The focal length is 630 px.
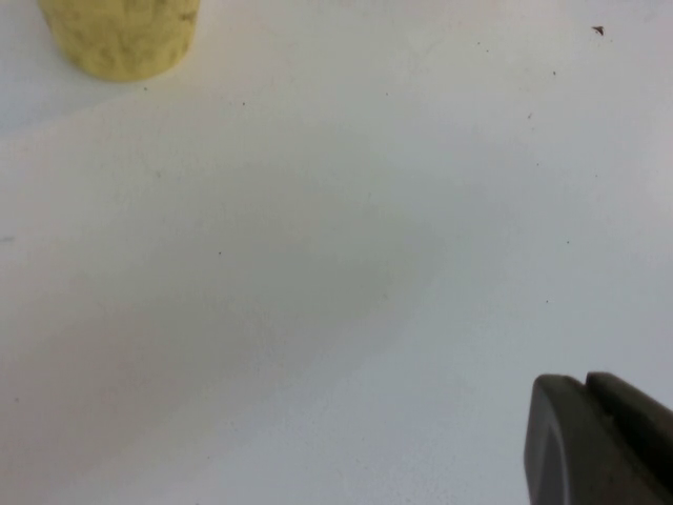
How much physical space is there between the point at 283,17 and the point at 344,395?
0.604 ft

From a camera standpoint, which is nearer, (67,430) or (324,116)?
(67,430)

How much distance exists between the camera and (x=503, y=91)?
31.1 cm

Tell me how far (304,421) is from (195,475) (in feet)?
0.136

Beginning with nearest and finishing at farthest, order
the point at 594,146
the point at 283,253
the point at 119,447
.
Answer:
the point at 119,447
the point at 283,253
the point at 594,146

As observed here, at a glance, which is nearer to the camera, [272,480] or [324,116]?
[272,480]

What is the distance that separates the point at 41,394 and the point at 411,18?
0.240 m

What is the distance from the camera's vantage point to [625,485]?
76 millimetres

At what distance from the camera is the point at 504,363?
0.251 metres

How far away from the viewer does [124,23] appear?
0.779 ft

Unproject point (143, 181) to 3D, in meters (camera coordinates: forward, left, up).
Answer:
(0.261, 0.077, 0.033)

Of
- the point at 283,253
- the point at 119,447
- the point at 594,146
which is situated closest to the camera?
the point at 119,447

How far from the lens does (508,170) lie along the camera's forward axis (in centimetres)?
29.2

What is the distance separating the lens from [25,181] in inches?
10.04

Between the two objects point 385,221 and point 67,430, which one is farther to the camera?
point 385,221

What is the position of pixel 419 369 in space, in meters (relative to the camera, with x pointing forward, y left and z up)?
(0.244, -0.033, -0.042)

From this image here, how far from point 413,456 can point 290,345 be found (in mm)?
60

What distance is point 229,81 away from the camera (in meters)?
0.287

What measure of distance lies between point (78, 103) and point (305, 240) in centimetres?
11.4

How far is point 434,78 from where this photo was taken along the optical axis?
1.008 ft

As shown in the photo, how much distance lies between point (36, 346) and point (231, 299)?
0.071 meters

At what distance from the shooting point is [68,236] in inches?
9.75

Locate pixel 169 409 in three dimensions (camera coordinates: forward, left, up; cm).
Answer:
(22.6, 5.7, -5.3)
